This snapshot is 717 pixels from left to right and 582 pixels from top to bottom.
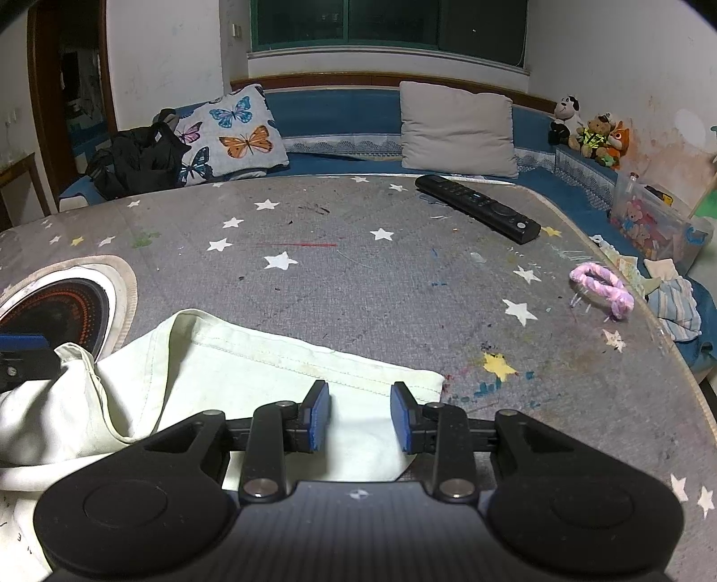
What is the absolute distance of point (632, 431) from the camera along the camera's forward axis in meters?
0.143

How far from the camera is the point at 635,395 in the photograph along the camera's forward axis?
0.163 m

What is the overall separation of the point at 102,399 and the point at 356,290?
18.1cm

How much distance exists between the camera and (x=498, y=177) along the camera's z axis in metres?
1.410

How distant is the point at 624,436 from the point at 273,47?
2.703m

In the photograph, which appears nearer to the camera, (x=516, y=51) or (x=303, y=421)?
(x=303, y=421)

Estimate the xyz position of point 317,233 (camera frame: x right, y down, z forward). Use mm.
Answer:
(-38, -71, 303)

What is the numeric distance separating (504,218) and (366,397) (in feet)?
0.826

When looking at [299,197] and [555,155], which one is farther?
[555,155]

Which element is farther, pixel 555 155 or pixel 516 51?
pixel 516 51

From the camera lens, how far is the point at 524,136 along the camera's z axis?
1467 mm

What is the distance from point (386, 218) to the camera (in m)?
0.328

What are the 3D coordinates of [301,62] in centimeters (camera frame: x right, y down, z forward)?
(-38.4, -167.3, 176.1)

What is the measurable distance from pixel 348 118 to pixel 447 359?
5.332ft

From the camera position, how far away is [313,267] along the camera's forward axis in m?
0.261

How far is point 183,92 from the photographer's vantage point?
141.8 cm

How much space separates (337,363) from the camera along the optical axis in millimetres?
178
